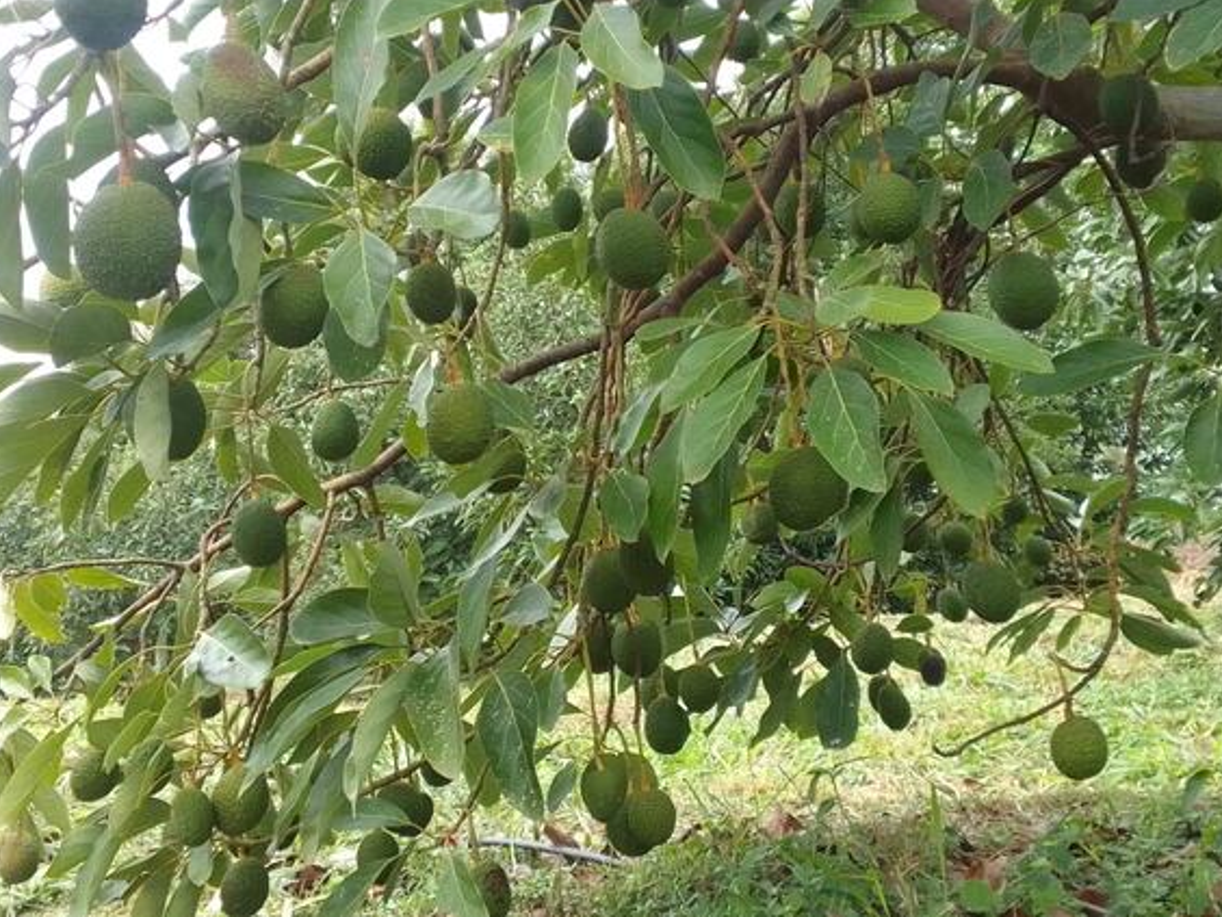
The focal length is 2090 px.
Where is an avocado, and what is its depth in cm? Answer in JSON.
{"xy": [128, 241], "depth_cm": 148.8}
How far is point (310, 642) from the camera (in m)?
1.938
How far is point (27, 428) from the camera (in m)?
1.801
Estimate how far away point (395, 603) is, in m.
1.926
